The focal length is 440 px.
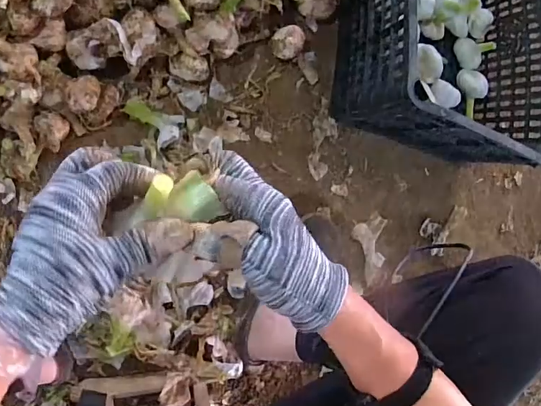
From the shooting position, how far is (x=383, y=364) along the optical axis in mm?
289

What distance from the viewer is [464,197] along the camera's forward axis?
2.578ft

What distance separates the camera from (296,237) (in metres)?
0.26

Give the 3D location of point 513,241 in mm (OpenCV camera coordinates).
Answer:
(533, 64, 841)

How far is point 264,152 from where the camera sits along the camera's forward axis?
0.67 metres

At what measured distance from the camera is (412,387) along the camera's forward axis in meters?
0.30

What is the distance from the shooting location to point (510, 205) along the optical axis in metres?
0.83

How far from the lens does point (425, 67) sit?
0.65 metres

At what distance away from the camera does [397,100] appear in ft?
1.84

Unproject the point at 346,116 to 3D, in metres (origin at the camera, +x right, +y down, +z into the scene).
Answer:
(0.124, -0.133, 0.681)

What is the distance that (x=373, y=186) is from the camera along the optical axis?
2.382ft

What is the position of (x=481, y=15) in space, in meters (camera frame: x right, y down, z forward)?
(0.399, -0.323, 0.669)
